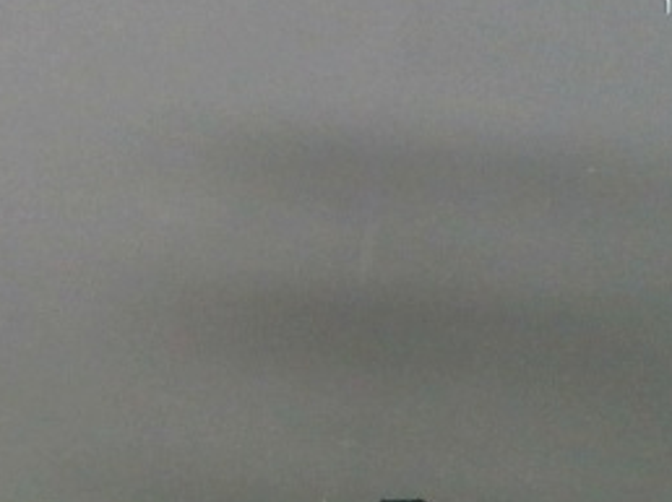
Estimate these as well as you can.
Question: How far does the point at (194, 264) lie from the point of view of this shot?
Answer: around 21.7 inches

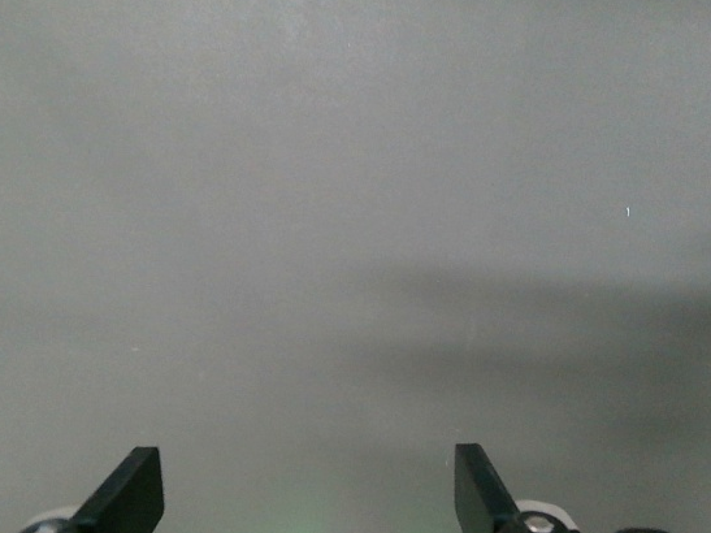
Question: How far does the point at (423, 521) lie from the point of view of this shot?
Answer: around 23.8 inches

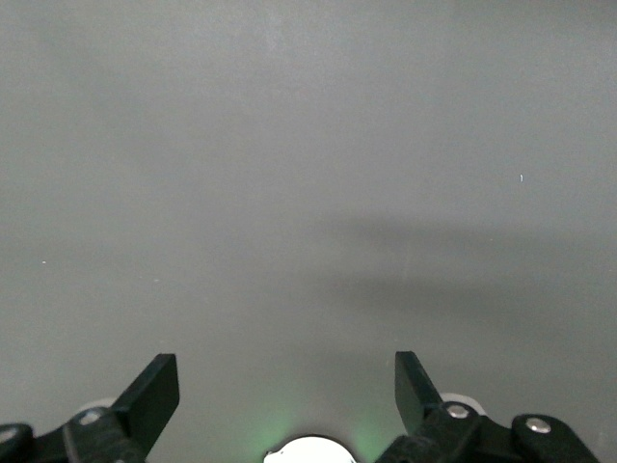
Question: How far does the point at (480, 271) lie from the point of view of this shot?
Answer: around 21.0 inches

